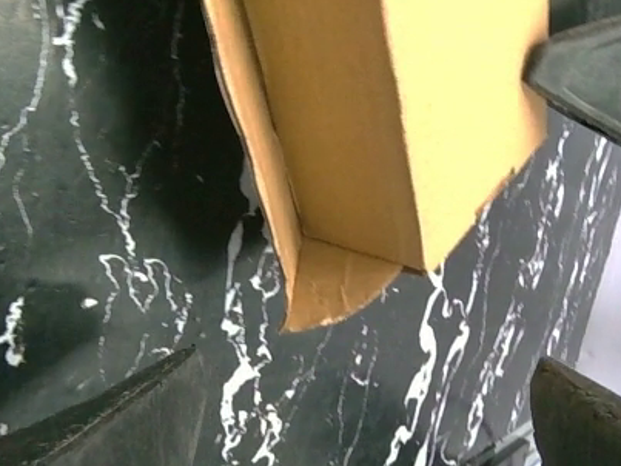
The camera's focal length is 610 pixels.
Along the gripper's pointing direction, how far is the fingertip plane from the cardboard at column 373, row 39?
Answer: 1.9 inches.
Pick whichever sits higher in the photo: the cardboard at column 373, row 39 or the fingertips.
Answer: The cardboard at column 373, row 39.
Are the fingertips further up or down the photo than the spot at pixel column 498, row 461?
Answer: Up.
